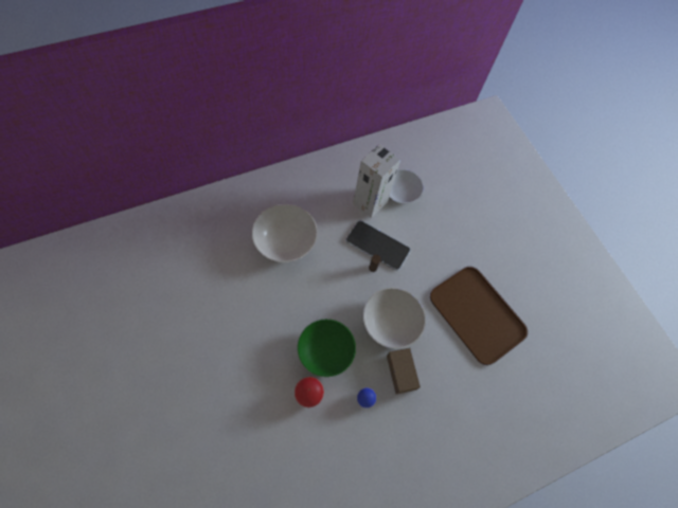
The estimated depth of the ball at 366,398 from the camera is 103.3 cm.
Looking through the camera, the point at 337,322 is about 109.7 cm away.
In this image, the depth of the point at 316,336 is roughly 111.6 cm.
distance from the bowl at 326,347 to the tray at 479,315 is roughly 38.1 cm
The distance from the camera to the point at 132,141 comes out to 113.4 cm.
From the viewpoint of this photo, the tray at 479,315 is 117.2 cm away.
